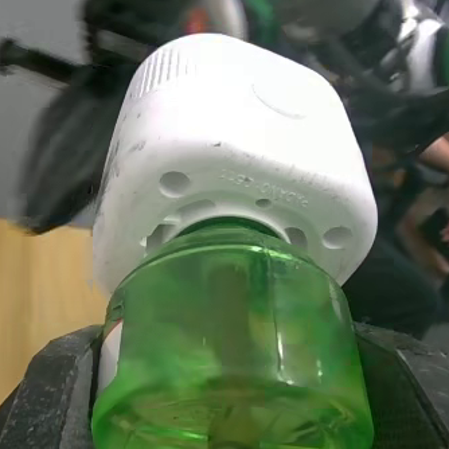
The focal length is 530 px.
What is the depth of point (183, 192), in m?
0.090
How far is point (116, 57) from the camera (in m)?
0.184
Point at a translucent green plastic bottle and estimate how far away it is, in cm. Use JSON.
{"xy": [234, 398], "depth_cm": 7.0}
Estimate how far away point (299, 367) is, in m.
0.069
